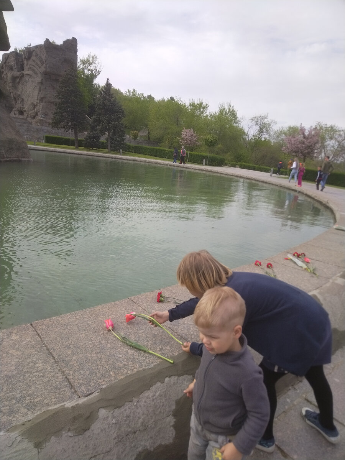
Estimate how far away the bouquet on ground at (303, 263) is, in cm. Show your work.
Endpoints: (284, 257), (317, 275)
True size: about 45.2 cm
Size in pixels = sqrt((317 - 284)^2 + (275 - 257)^2) = 38 px
Focal length: about 310 px
Depth = focal length * true size / size in pixels = 310 * 45.2 / 38 = 368.7 cm
